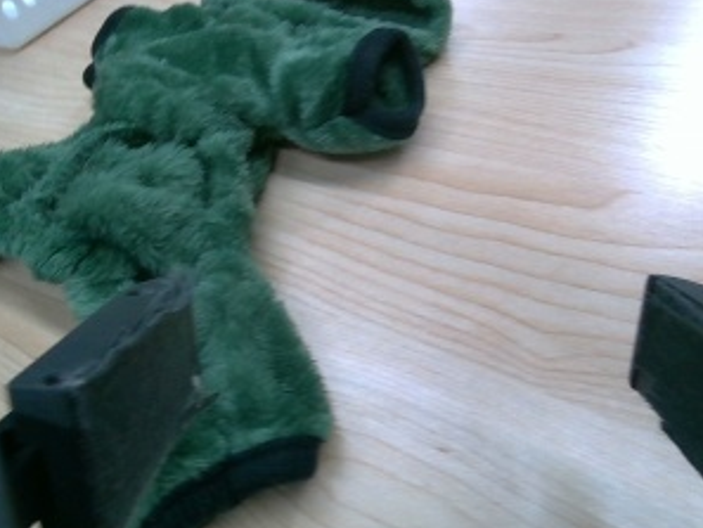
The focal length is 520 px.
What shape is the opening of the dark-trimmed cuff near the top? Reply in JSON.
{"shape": "oval"}
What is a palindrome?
A palindrome is a word or phrase that reads the same forwards and backwards.
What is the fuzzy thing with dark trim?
A small plush garment
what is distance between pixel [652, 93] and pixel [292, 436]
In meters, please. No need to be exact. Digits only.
0.20
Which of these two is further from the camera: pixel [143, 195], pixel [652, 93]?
pixel [652, 93]
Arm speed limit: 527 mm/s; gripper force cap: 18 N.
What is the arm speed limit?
527 mm/s
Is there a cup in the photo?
No, there is no cup in view.
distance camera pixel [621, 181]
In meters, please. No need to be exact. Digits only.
0.18
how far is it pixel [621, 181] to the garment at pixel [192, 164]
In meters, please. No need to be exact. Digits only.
0.16
